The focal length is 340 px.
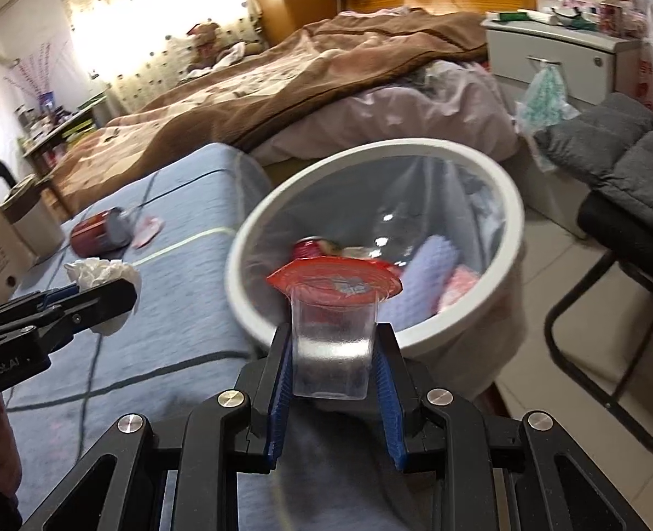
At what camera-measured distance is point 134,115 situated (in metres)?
1.414

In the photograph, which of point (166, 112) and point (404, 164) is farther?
point (166, 112)

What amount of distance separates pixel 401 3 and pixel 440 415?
1.922 meters

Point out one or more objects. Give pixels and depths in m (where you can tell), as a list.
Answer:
- red foil lid [317, 279]: 0.116 m
- white kettle [4, 232]

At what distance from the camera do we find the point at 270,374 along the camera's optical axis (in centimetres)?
9.1

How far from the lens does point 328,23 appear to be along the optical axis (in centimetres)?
154.3

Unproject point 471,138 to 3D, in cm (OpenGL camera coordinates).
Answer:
(38.2, 32.9, -78.4)

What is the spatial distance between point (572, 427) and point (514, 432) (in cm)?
67.4

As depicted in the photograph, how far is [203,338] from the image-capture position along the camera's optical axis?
232 mm

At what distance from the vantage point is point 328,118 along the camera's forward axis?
2.317 ft

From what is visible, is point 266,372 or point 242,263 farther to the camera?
point 242,263

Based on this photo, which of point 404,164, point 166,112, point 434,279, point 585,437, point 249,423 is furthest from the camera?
point 166,112

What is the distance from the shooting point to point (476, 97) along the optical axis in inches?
29.13

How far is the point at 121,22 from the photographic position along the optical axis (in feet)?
5.886

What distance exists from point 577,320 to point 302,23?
216.5 cm

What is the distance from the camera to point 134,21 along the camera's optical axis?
184.2 centimetres

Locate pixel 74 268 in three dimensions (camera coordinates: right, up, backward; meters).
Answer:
(-0.141, -0.004, -0.150)

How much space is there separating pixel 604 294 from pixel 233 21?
2947 mm
